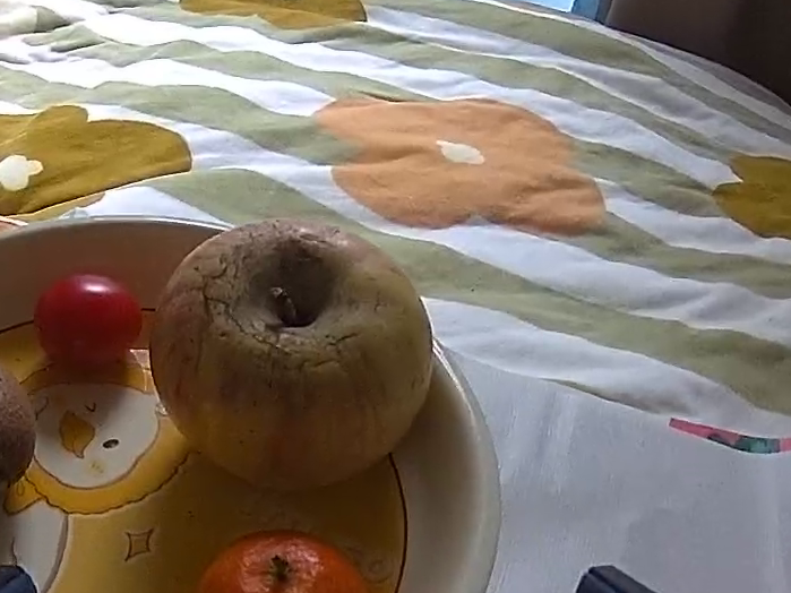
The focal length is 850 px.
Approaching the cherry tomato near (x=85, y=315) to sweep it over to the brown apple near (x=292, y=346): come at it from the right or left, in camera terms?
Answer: left
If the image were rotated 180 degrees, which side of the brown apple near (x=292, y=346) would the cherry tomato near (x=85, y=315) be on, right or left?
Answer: right
